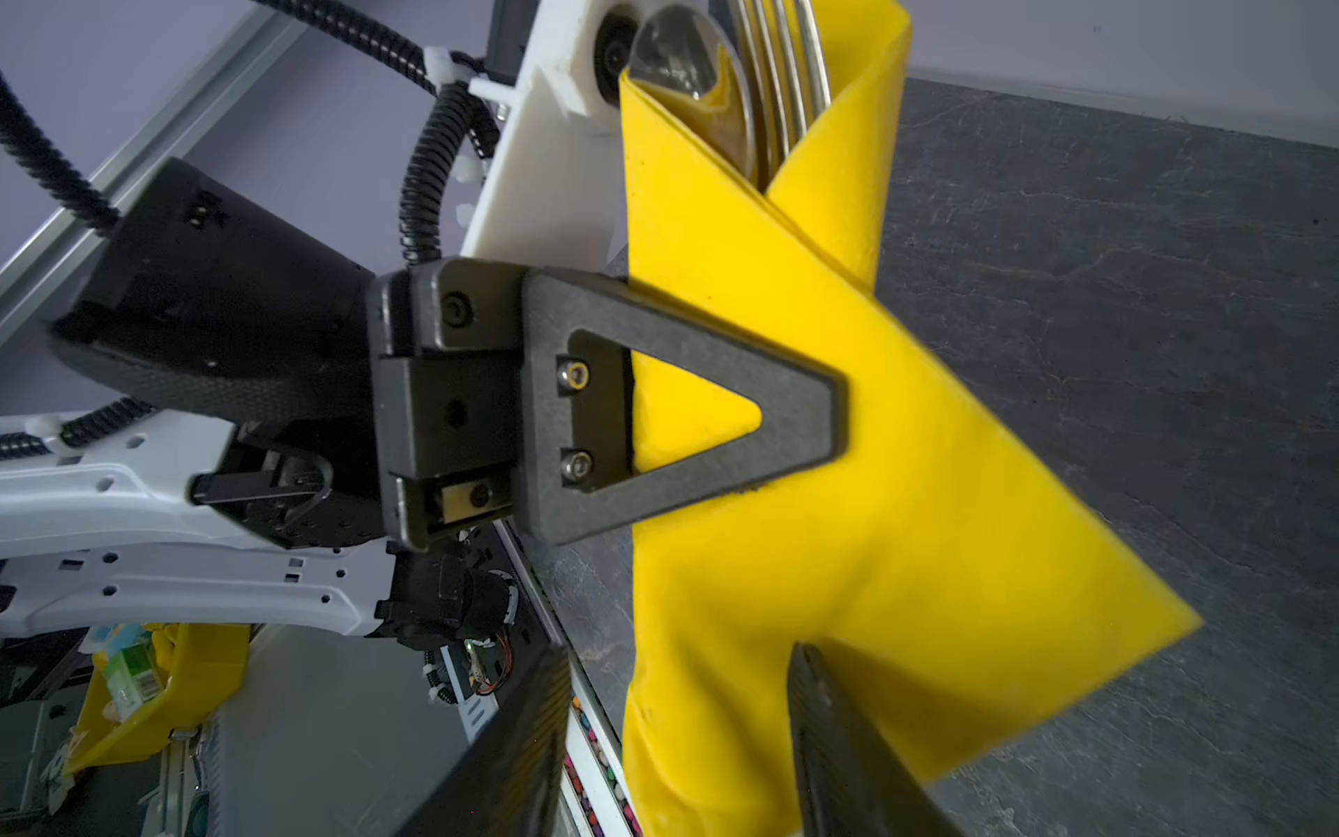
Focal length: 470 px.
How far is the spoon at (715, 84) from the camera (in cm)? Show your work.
Physical span: about 1.7 cm
Edge pixels: (683, 122), (738, 58)
Span in the image = sqrt((738 - 683)^2 + (122 - 58)^2) = 84 px
Depth = focal length * physical span / span in the image = 470 * 1.7 / 84 = 9.5 cm
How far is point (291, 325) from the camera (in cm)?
14.5
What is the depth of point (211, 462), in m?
0.203
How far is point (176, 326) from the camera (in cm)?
12.8
